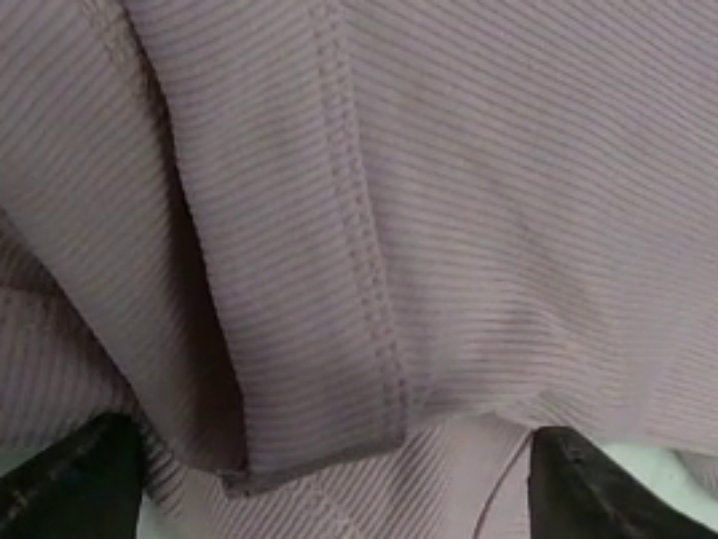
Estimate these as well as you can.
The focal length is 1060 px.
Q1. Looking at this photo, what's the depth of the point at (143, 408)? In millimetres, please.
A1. 150

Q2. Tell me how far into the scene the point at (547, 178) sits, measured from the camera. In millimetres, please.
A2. 162

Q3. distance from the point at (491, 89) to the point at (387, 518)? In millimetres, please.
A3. 74

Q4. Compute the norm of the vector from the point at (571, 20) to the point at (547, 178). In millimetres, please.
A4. 23

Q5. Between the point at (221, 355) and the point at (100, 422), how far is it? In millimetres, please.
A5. 19

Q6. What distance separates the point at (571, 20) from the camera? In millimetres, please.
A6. 155

